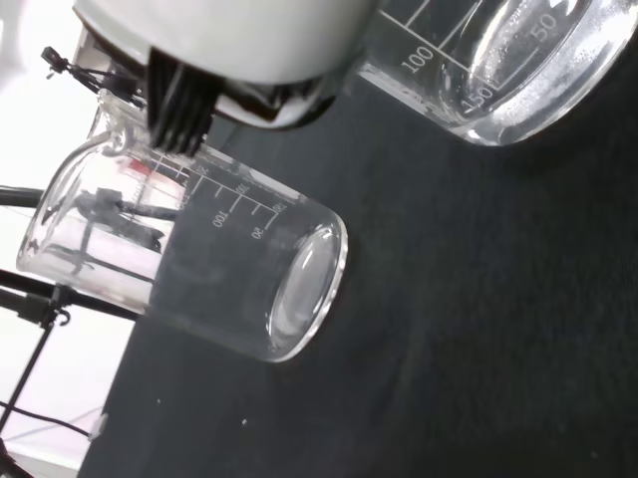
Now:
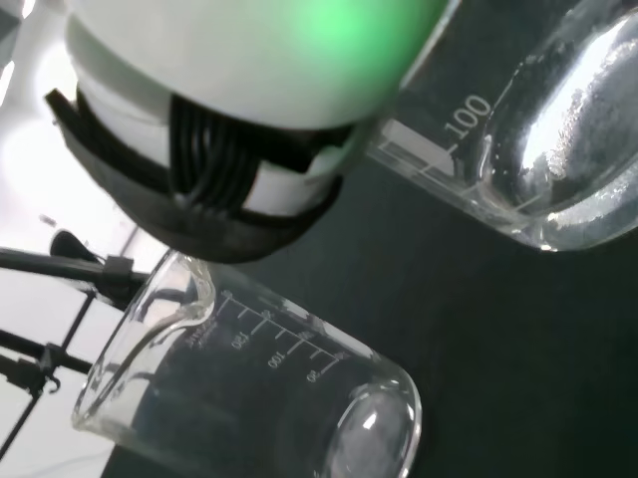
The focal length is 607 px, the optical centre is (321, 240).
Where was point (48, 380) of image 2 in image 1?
[58, 314]
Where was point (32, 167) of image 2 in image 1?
[34, 129]
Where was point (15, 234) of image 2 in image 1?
hidden
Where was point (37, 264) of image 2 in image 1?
[29, 198]
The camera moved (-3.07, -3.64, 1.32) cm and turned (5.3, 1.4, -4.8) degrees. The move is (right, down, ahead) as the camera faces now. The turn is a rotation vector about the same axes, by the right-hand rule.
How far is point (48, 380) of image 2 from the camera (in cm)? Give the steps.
Match in image 1: (58, 314)
Lens distortion: small
With the camera's turn undone = (58, 314) rotated by (-5.3, -1.4, 4.8) degrees = (28, 349)
Disparity in y = 349 - 380 = -31 px
Pixels from centre = 349 - 240 = 109 px
Depth = (focal length · move down - pixels from centre · move ahead) / disparity = (607 · (-3.64) - 109 · 1.32) / (-31) = (-2209.48 - 143.88) / (-31) = -2353.36 / (-31) = 75.9 cm
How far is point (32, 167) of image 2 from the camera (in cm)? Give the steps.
Match in image 1: (34, 129)
Lens distortion: small
With the camera's turn undone = (34, 129) rotated by (-5.3, -1.4, 4.8) degrees = (28, 161)
Disparity in y = 161 - 167 = -6 px, too small to triangulate
Depth ≈ 449.6 cm
